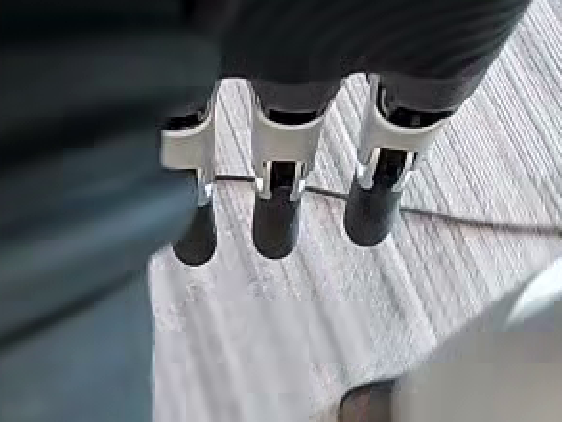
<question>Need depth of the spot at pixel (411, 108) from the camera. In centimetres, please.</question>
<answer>Roughly 13.1 cm from the viewpoint.</answer>
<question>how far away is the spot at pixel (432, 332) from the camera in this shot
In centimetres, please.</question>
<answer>Looks like 56.1 cm.</answer>
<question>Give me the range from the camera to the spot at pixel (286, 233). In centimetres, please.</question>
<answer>Roughly 19.0 cm.</answer>
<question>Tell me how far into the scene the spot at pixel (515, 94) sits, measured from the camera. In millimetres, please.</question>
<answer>I'd say 621 mm.</answer>
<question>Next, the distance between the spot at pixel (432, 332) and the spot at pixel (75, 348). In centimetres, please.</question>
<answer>Around 53.9 cm.</answer>
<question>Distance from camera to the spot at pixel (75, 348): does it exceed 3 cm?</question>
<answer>yes</answer>
